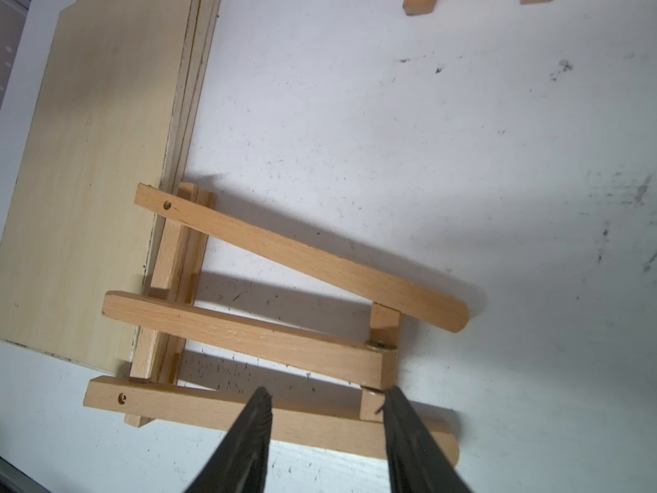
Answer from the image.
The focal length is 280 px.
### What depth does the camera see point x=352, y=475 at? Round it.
18 centimetres.

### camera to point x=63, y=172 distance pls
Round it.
34 centimetres.

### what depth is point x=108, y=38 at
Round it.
35 centimetres.

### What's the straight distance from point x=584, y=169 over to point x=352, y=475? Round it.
23 centimetres.

